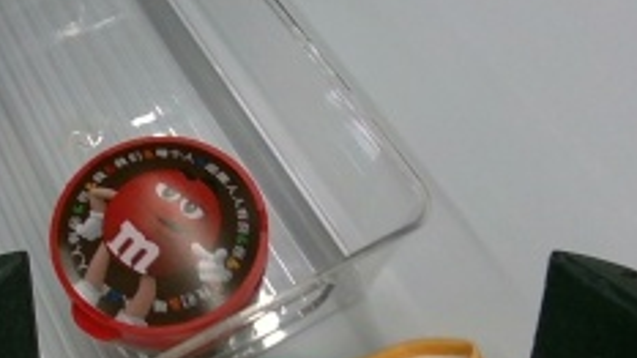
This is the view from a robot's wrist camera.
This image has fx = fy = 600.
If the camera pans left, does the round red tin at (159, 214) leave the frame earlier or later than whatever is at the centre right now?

later

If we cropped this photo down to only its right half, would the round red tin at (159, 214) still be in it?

no

